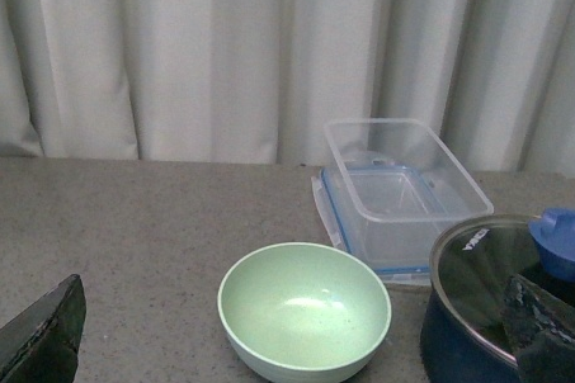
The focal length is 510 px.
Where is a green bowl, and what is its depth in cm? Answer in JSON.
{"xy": [305, 307], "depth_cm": 44.6}
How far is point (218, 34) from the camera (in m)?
0.590
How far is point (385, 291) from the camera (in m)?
0.396
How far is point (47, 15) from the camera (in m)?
0.580
